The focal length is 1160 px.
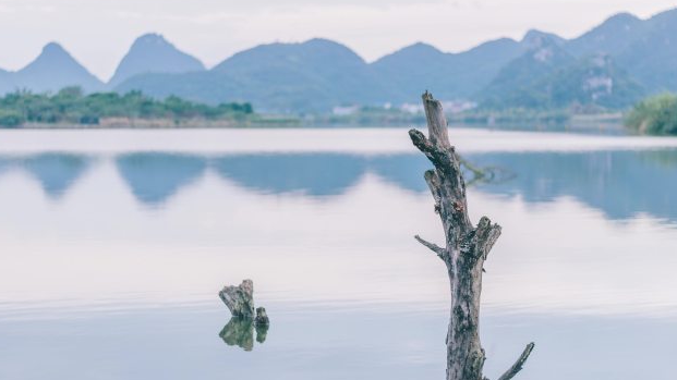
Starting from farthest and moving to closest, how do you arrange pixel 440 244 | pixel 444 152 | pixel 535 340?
pixel 440 244 → pixel 535 340 → pixel 444 152

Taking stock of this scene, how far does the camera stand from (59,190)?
5595 cm

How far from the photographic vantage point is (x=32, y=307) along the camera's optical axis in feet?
74.9

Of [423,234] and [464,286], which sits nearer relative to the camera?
[464,286]

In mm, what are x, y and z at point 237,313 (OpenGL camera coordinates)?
(-1815, -2206, -20734)

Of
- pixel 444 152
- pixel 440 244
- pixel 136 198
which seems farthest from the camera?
pixel 136 198

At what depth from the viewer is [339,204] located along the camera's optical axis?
46.5 metres

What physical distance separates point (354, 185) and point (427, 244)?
43.6 meters

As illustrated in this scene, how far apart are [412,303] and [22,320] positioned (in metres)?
7.35

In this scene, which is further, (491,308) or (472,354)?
(491,308)

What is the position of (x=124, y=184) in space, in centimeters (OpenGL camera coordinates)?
(-1102, 28, -5978)

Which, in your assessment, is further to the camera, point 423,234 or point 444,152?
point 423,234

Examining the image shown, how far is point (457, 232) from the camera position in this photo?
1347cm

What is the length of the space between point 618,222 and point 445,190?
1020 inches

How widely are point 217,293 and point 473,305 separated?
436 inches

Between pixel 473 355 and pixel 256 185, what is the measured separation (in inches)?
1743

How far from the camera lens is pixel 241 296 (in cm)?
2059

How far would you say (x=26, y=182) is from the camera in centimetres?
6118

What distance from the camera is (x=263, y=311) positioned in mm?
20216

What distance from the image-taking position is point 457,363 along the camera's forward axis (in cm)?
1394

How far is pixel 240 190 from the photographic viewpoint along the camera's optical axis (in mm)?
54682

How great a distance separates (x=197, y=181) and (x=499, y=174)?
16.5 metres

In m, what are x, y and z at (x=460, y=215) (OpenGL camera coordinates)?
(1.41, -0.29, -13.37)
